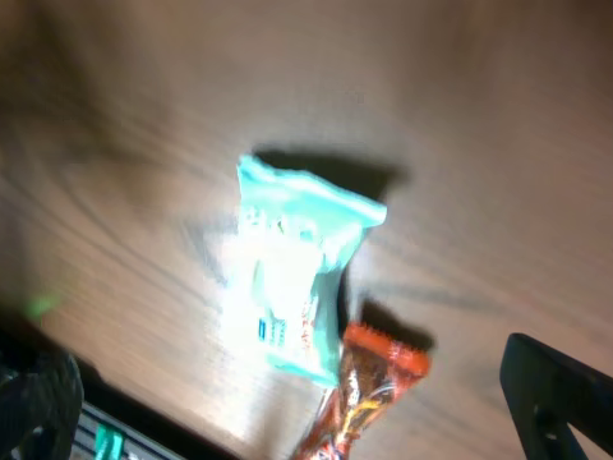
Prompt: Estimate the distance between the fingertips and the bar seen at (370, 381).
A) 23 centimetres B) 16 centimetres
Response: B)

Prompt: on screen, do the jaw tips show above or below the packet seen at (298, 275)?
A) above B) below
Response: B)

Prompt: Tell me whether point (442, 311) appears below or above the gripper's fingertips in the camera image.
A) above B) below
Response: A)

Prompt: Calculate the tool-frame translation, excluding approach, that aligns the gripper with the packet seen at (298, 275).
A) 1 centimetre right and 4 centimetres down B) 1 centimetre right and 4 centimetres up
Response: A)

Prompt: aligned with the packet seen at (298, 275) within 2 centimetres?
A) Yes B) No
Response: B)

